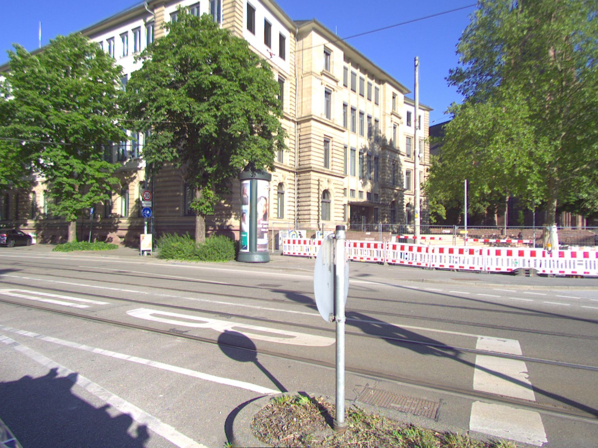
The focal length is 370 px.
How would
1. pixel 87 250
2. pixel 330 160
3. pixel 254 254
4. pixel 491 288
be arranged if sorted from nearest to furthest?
pixel 491 288 < pixel 254 254 < pixel 87 250 < pixel 330 160

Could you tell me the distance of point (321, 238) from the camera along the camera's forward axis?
2525cm

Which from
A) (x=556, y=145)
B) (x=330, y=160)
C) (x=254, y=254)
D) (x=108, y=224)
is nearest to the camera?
(x=254, y=254)

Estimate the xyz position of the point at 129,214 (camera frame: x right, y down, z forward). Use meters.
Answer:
(-14.29, -0.79, 30.55)

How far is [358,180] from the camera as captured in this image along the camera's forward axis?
133 feet

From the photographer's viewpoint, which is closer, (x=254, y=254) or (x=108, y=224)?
(x=254, y=254)

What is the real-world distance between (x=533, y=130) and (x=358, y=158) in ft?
55.0

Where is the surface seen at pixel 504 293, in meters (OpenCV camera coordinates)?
(5.39, 1.79, 10.24)

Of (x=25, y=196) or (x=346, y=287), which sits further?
(x=25, y=196)

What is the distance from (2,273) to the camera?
1260cm

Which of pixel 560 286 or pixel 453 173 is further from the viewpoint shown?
pixel 453 173

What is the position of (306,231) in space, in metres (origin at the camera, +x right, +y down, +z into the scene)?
(0.56, 0.53, 28.68)

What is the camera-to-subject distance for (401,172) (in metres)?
48.1

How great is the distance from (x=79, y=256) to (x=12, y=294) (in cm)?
1599

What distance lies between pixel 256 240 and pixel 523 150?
1908cm

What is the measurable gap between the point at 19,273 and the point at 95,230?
21143mm

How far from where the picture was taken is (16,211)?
39.5 metres

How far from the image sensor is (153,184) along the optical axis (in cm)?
2818

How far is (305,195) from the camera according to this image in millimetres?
32868

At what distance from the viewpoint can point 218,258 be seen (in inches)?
723

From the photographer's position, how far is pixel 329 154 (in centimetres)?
3559

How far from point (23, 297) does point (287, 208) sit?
25.5m

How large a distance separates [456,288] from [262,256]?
943cm
